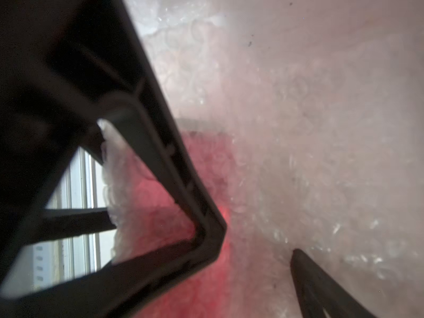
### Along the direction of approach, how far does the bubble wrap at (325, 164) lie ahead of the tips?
around 2.3 centimetres

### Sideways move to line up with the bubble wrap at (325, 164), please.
right by 5.9 centimetres

